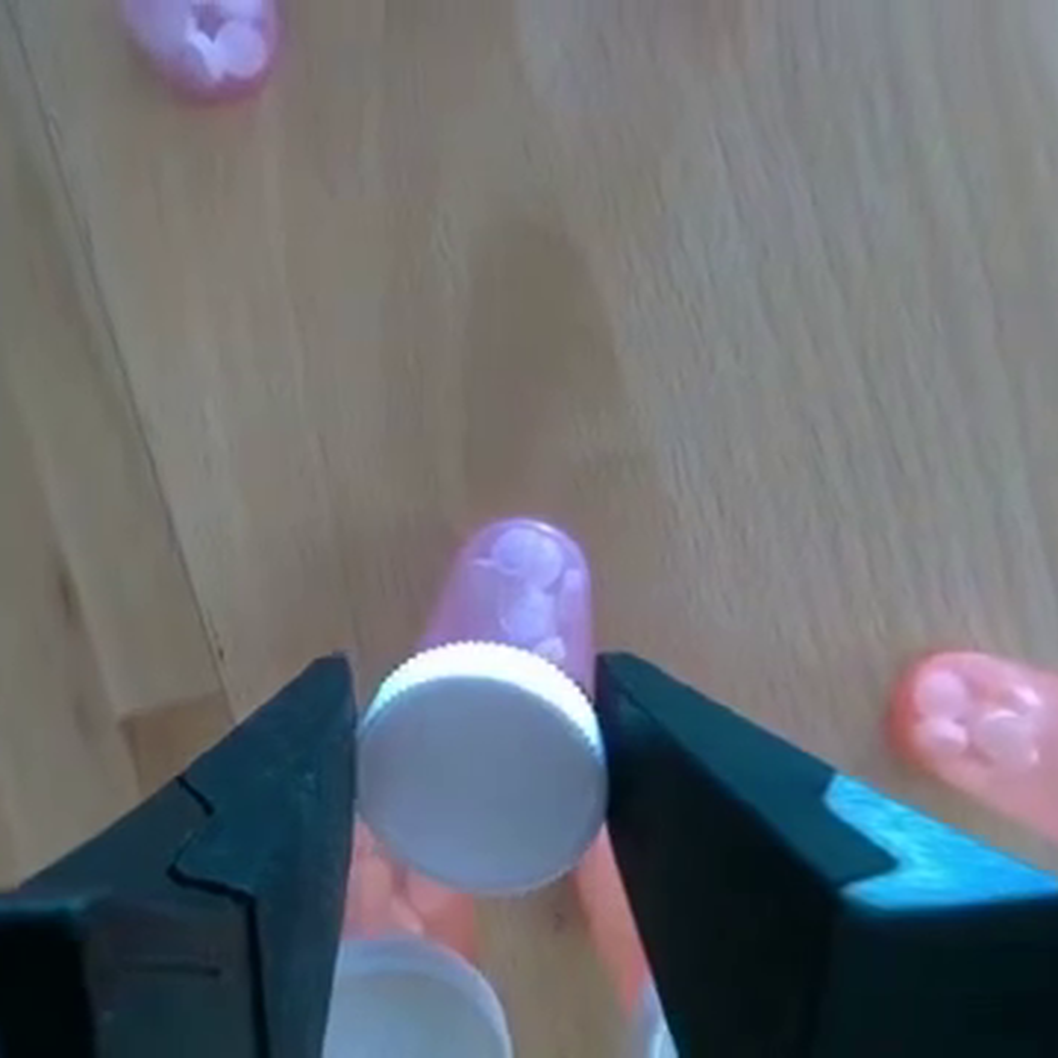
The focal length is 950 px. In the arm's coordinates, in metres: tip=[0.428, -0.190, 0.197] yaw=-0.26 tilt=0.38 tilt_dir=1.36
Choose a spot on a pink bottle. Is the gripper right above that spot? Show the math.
Pink bottle: pixel (474, 747)
Spot straight below the gripper: (490, 691)
Gap right in the picture: about -0.002 m
Gap up in the picture: about -0.004 m
Picture right, in the arm's axes = (cos(yaw), sin(yaw)) = (cos(-0.26), sin(-0.26)) = (0.966, -0.257)
Picture up, in the arm's axes = (-sin(yaw), cos(yaw)) = (0.257, 0.966)
Move = gap right * picture right + gap up * picture up = -0.002 * (0.966, -0.257) + (-0.004) * (0.257, 0.966) = (-0.003, -0.003) m
Goal = tip + move = (0.428, -0.190) + (-0.003, -0.003) = (0.425, -0.193) m
Distance to move = sqrt((-0.003)^2 + (-0.003)^2) = 0.004 m
Lined up (within 0.02 m)? 0.004 < 0.02, so yes
